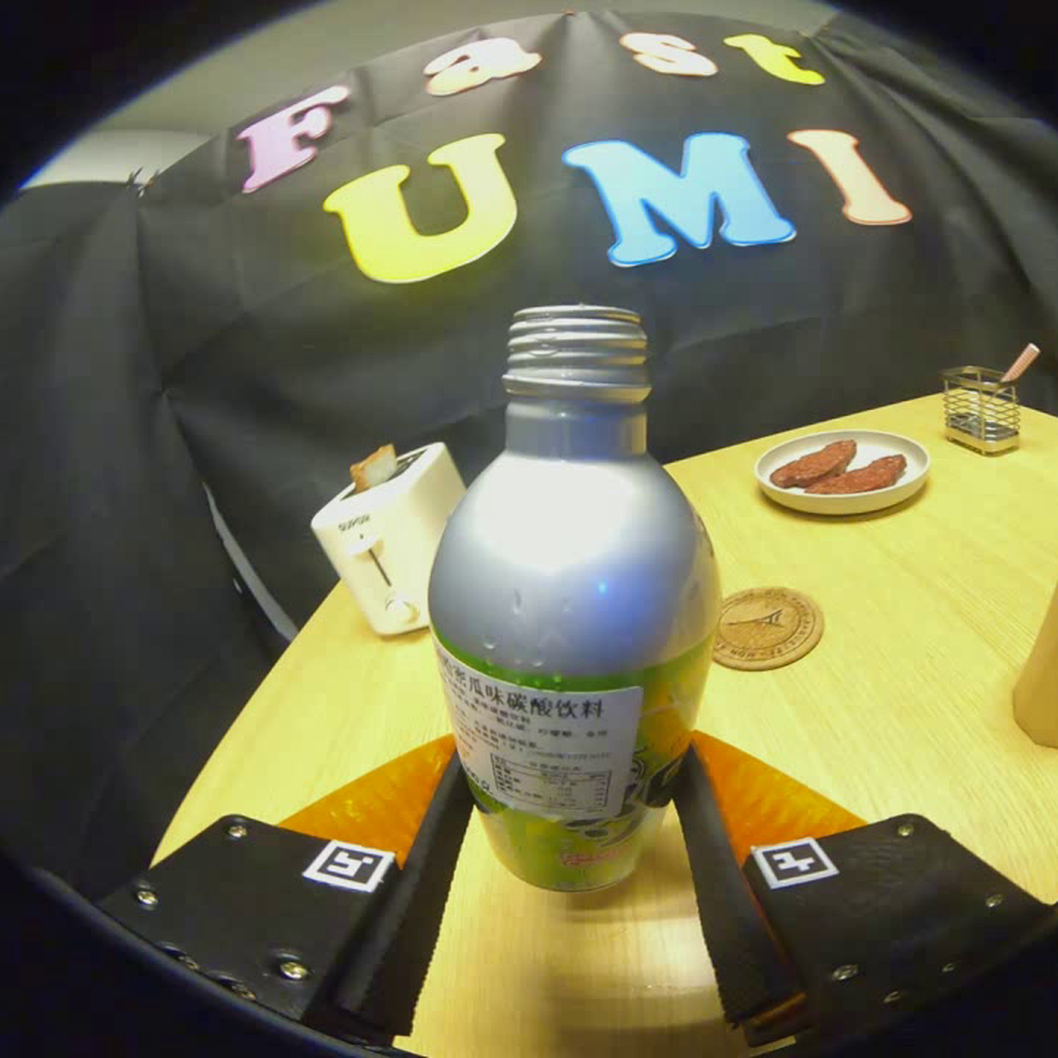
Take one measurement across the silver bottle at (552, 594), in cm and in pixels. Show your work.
Real size: about 5.5 cm
Opposite edges: (431, 574), (715, 621)
Apparent size = sqrt((715 - 431)^2 + (621 - 574)^2) = 288 px
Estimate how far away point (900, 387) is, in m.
0.702
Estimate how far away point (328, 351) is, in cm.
62.0
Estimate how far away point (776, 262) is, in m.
0.598
